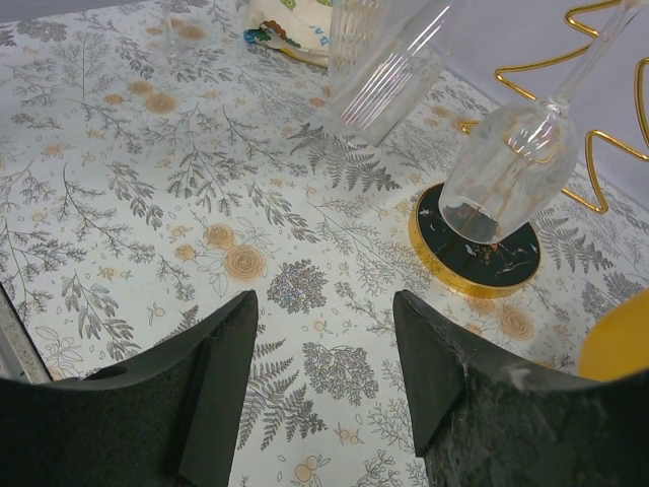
Q1. Please identify which of the spot at pixel (527, 237) and the spot at pixel (98, 40) is nearest the camera. Answer in a sentence.
A1. Of the spot at pixel (527, 237) and the spot at pixel (98, 40), nearest the camera position is the spot at pixel (527, 237).

Q2. I want to know how far the spot at pixel (450, 66) is from the camera. Answer in a sentence.
A2. The estimated depth of the spot at pixel (450, 66) from the camera is 73.2 cm.

Q3. please estimate depth for the spot at pixel (615, 45)
Answer in a sentence.
A3. From the lens, the spot at pixel (615, 45) is about 54.2 cm away.

Q4. I'd like the distance from the camera to the spot at pixel (382, 379). Answer in a sentence.
A4. Measured from the camera, the spot at pixel (382, 379) is 35.4 cm away.

Q5. Where along the depth axis is the spot at pixel (297, 112), counting from the camera? Answer in a sentence.
A5. From where the picture was taken, the spot at pixel (297, 112) is about 54.7 cm away.

Q6. Could you estimate how far the spot at pixel (186, 161) is from the camera? Answer in a sentence.
A6. In camera coordinates, the spot at pixel (186, 161) has a depth of 45.7 cm.

